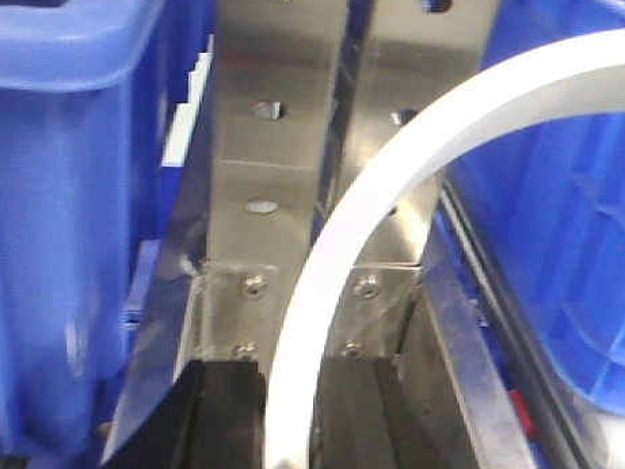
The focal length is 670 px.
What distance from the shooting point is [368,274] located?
33.9cm

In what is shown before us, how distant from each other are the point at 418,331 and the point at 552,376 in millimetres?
67

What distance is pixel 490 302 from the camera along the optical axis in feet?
1.235

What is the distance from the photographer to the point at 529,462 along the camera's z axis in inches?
10.52

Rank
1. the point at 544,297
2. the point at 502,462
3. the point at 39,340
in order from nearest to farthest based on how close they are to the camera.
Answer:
the point at 39,340 → the point at 502,462 → the point at 544,297

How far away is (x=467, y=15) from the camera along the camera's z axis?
0.253 m

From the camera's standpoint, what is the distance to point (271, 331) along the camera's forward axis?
335 millimetres

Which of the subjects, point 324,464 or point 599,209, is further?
point 599,209

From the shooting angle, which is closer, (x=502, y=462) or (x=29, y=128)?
(x=29, y=128)

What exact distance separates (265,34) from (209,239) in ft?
0.339

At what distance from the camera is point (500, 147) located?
1.458 ft

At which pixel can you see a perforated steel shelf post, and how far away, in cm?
(266, 121), 26.7 cm

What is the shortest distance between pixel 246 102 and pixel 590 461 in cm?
21.6

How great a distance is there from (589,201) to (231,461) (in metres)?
0.286

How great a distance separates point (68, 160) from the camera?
0.604 ft

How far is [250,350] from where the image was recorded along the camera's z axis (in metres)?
0.336

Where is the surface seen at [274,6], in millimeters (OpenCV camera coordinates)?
(-14, -83, 238)

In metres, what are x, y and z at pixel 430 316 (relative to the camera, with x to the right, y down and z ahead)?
(0.057, 0.040, 0.330)
